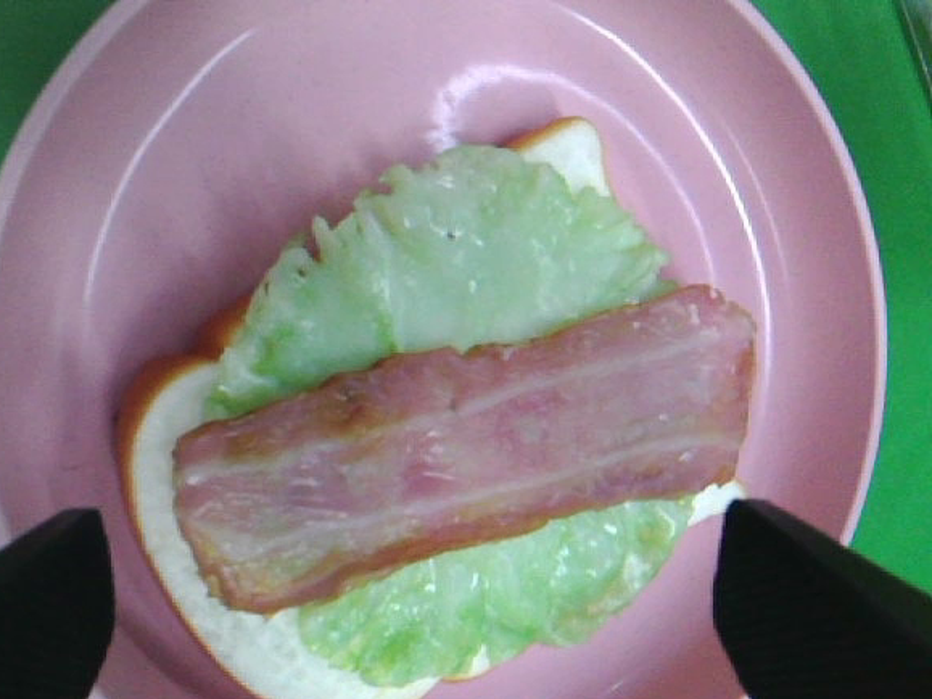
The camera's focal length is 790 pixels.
(1) Check whether the bacon strip measures more than 2 centimeters from side to side.
Solution: Yes.
(2) What length does the bacon strip have?
Solution: 13.6 centimeters.
(3) How much distance separates the camera from the bacon strip?
Solution: 16.8 centimeters.
